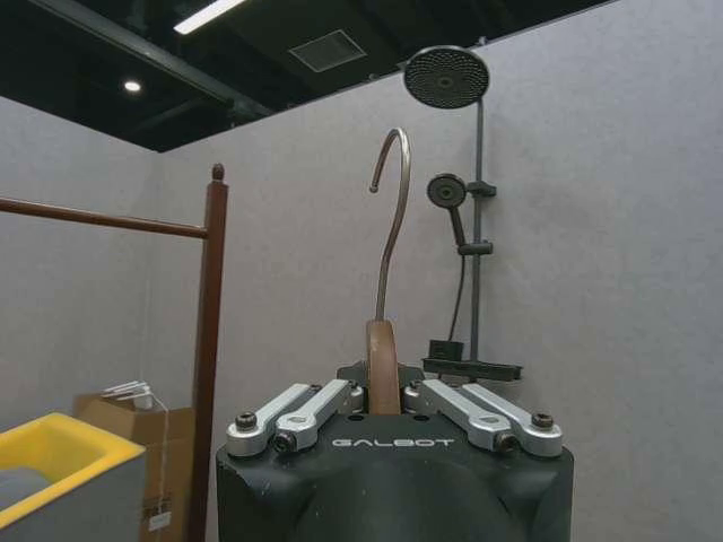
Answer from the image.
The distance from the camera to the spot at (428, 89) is 120.1 centimetres.
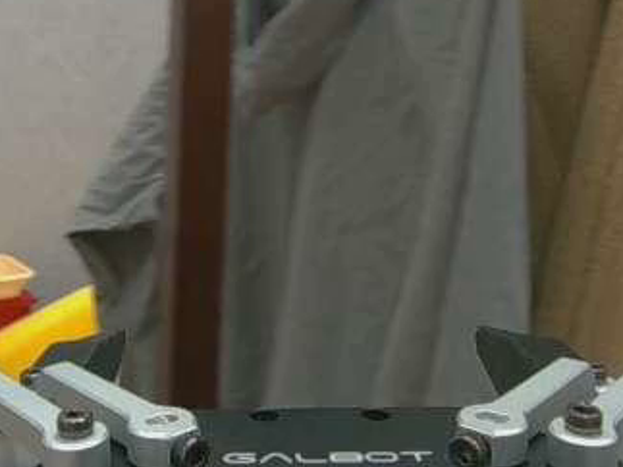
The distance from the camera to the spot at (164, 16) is 217.0 centimetres.
